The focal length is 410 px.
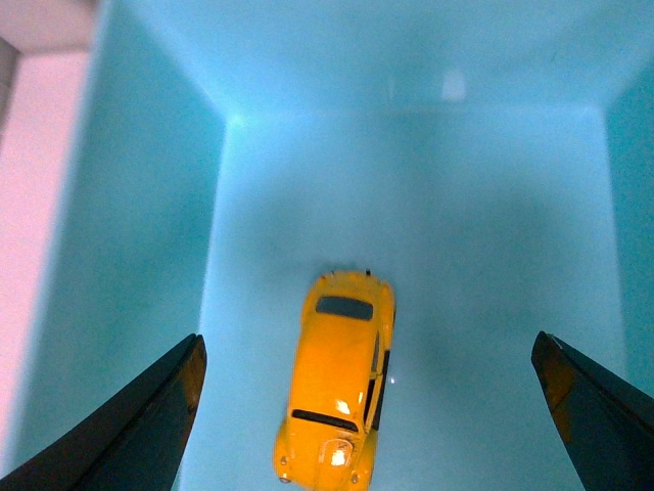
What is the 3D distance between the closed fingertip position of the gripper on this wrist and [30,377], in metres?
0.110

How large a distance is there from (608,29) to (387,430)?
0.673 feet

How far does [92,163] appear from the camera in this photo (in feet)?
0.502

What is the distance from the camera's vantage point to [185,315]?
216mm

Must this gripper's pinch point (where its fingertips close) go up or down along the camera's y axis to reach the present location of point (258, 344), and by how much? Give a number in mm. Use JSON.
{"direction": "down", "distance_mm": 29}

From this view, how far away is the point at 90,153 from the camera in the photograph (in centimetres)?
15.3

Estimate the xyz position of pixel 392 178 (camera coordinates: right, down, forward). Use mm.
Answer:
(37, -41, 229)

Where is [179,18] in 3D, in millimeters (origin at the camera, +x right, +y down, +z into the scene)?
(-66, -104, 181)

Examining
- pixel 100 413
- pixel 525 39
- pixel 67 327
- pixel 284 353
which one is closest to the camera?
pixel 100 413

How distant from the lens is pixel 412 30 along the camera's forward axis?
17.7 cm

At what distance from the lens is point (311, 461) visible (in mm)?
173

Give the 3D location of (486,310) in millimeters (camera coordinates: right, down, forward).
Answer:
(81, 30, 206)

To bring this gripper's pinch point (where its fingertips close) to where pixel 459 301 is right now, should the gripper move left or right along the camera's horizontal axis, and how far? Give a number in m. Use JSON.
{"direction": "right", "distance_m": 0.059}

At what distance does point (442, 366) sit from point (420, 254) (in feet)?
0.192

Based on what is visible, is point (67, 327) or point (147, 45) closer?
point (67, 327)

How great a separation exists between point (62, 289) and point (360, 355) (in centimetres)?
11.5

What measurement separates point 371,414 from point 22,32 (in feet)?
1.099

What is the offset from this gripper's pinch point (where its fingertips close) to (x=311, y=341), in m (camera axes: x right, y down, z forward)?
(-0.016, 0.017, 0.075)

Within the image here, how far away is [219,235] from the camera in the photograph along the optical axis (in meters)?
0.238

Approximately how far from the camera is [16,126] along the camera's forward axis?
0.285 meters

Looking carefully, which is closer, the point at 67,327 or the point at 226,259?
the point at 67,327

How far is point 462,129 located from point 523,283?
0.091 meters

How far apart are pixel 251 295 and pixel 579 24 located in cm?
19.8

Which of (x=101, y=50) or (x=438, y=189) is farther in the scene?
(x=438, y=189)

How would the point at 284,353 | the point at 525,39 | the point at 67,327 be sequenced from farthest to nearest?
the point at 284,353 > the point at 525,39 > the point at 67,327

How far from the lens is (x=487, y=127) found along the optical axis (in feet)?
0.743

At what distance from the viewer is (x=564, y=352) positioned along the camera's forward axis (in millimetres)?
90
